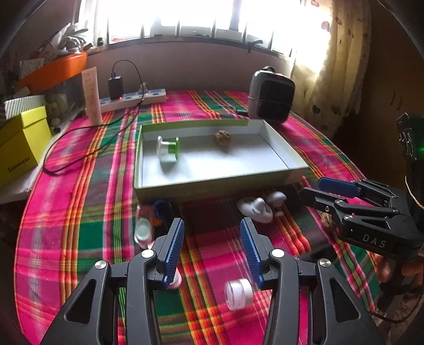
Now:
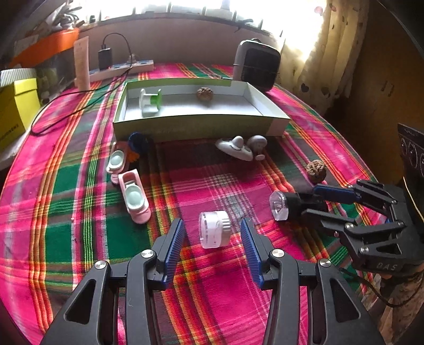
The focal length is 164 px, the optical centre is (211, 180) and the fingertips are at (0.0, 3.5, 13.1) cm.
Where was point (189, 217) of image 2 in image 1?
[216, 282]
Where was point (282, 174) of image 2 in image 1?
[299, 229]
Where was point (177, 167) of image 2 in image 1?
[202, 231]
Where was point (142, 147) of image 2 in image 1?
[166, 215]
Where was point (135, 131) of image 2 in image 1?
[158, 198]
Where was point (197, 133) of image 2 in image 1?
[219, 191]
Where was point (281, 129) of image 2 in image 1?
[298, 177]
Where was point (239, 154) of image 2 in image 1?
[260, 218]
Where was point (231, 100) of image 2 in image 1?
[249, 142]
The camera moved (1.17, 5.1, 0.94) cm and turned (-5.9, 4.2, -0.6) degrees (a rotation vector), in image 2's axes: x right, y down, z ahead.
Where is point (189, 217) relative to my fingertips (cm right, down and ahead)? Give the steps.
In image 1: (216, 282)
Lens distortion: too large to triangulate
Estimated depth ≈ 13.5 cm
Right of the camera ≈ -1.9 cm
Down from the camera ≈ 3.2 cm
From the fingertips = (right, down, depth) − fingertips = (-1.9, 3.2, 13.5) − (0.0, 3.5, 13.1) = (-1.9, -0.3, 0.4) cm
Between the fingers? maybe
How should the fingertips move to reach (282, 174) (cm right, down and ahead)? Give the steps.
In image 1: (299, 229)
Lens distortion: too large to triangulate
Estimated depth ≈ 18.8 cm
Right of the camera ≈ 8.7 cm
Down from the camera ≈ -0.7 cm
From the fingertips = (right, down, depth) − fingertips = (8.7, -0.7, 18.8) − (0.0, 3.5, 13.1) = (8.7, -4.2, 5.7) cm
Between the fingers? no
